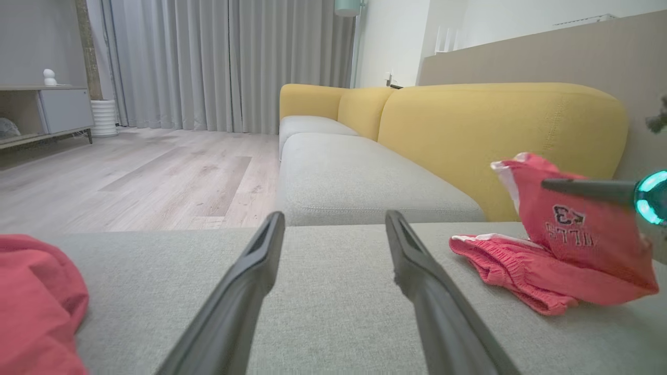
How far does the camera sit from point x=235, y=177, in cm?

Looks like 172.7 centimetres.

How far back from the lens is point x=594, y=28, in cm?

It's 73.7 centimetres away.

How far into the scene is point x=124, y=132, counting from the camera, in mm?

2764 millimetres, roughly.

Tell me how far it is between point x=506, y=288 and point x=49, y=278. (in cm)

Straight line: 43.8 centimetres.

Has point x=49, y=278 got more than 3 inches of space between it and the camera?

yes

